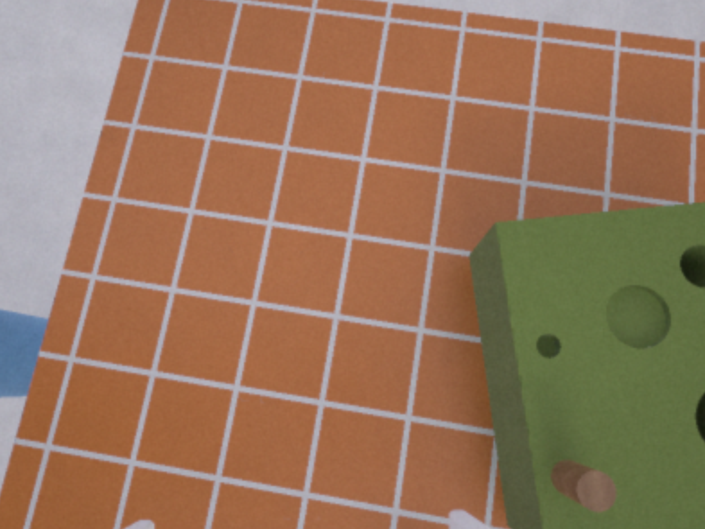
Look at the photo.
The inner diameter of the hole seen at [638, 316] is 3 cm.
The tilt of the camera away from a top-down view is 12°.
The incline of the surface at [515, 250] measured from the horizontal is 0°.
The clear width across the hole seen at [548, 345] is 1 cm.
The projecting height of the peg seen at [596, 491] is 3 cm.
